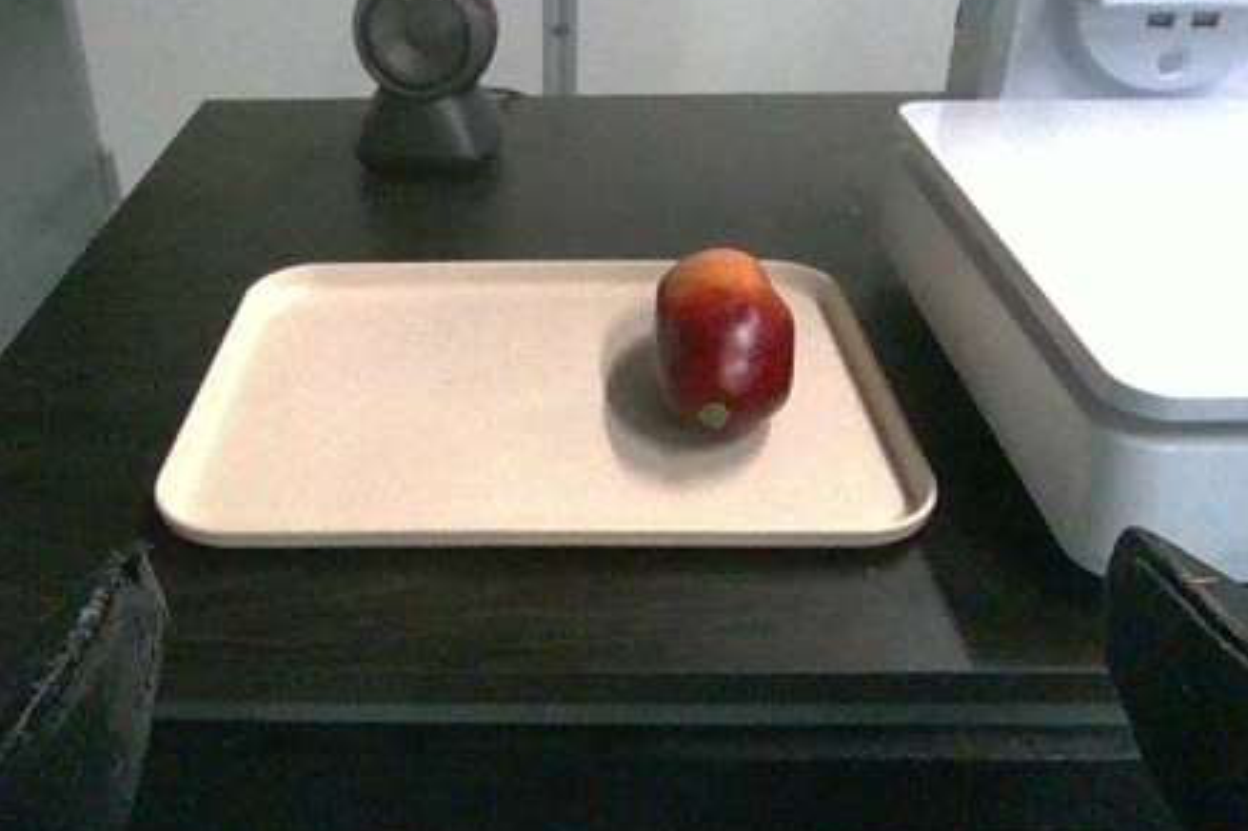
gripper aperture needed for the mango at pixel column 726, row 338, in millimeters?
Just about 57 mm.
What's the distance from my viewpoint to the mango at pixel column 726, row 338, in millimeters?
Roughly 461 mm.
